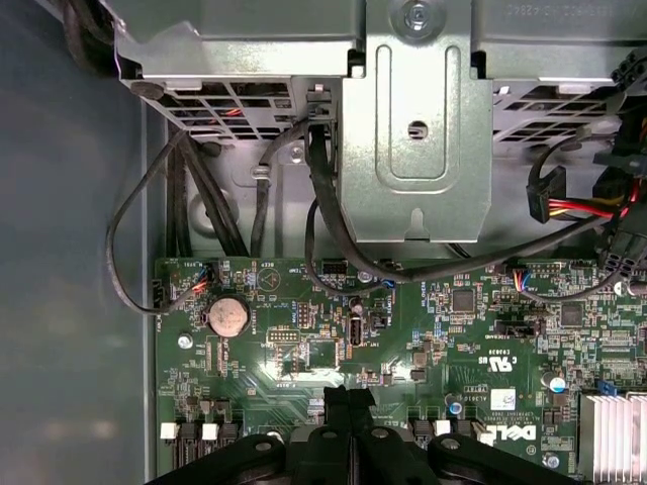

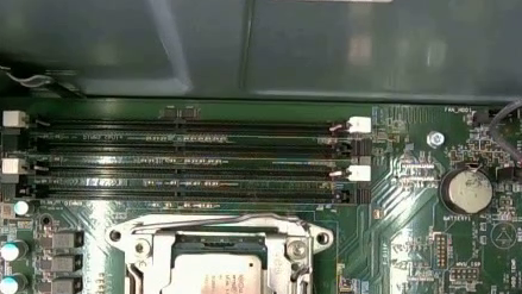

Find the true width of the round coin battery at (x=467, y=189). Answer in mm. ~23 millimetres.
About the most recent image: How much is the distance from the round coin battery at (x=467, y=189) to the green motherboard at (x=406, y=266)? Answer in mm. ~44 millimetres.
